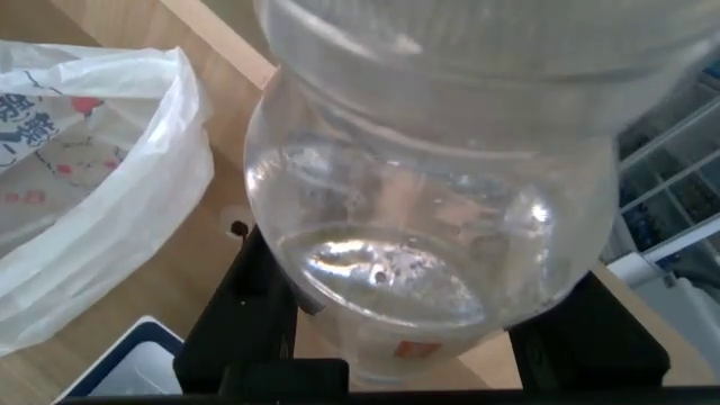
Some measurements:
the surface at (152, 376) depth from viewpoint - 0.296 m.
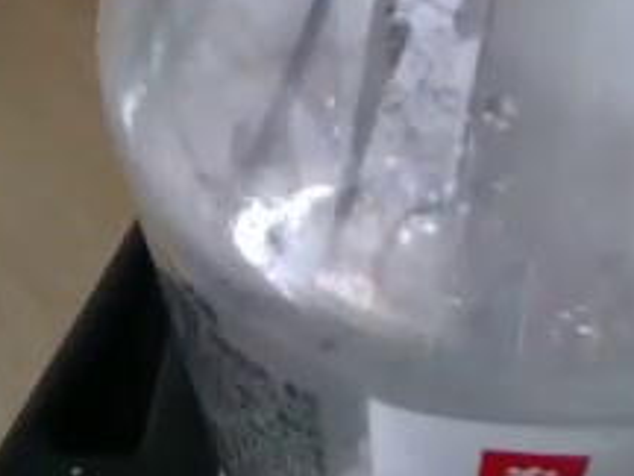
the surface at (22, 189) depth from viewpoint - 0.447 m.
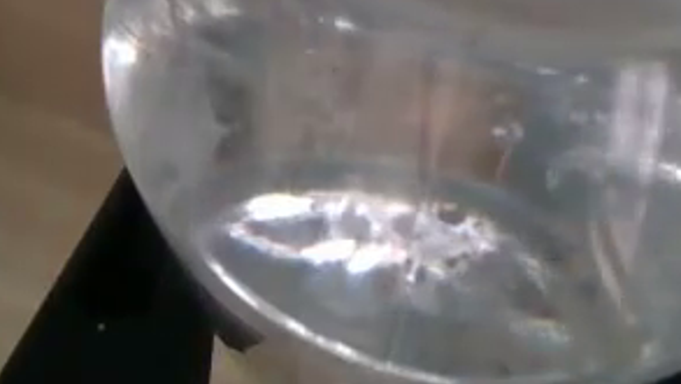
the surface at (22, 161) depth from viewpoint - 0.524 m.
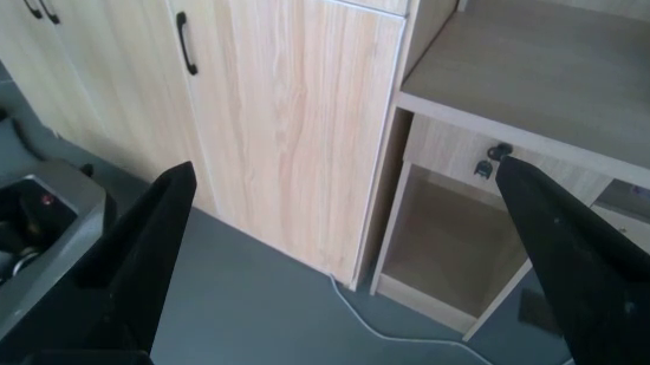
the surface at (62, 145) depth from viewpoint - 1.459 m.
